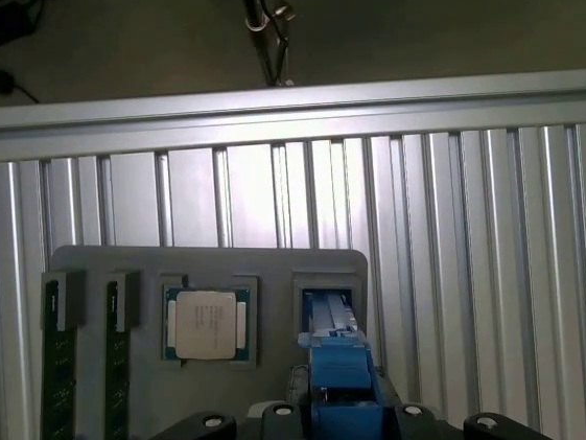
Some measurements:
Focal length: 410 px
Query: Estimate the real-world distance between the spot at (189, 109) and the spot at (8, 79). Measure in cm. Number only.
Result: 114.8
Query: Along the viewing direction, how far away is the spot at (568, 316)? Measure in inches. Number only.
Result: 10.7
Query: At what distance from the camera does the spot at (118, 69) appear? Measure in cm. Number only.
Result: 112.9
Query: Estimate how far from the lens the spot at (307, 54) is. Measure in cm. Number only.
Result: 108.2
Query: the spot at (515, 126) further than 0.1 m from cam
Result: Yes.
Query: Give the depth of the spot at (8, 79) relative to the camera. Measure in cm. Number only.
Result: 113.1
